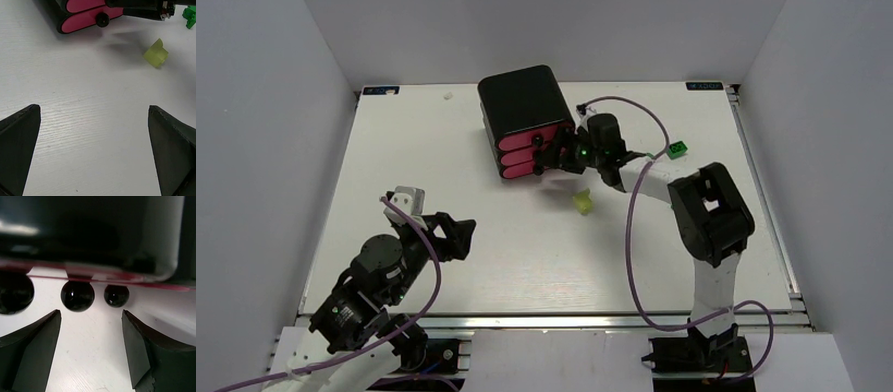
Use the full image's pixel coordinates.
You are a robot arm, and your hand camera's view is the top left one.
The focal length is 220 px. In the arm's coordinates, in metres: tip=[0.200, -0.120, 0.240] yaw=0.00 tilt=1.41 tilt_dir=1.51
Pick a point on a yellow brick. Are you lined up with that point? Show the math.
Yellow brick: pixel (156, 53)
Where the gripper would land if lowered vertically: (50, 165)
Gap right in the image ≈ 0.193 m
Gap up in the image ≈ 0.231 m
Image right, in the arm's axes = (cos(yaw), sin(yaw)) = (cos(0.00), sin(0.00)) = (1.000, 0.000)
Image up, in the arm's axes = (-sin(yaw), cos(yaw)) = (0.000, 1.000)
Move = gap right * image right + gap up * image up = 0.193 * (1.000, 0.000) + 0.231 * (0.000, 1.000) = (0.193, 0.231) m
Goal = tip + move = (0.200, -0.120) + (0.193, 0.231) = (0.393, 0.111) m
Distance to move = sqrt(0.193^2 + 0.231^2) = 0.301 m
Lined up (within 0.02 m)? 0.301 >= 0.02, so no
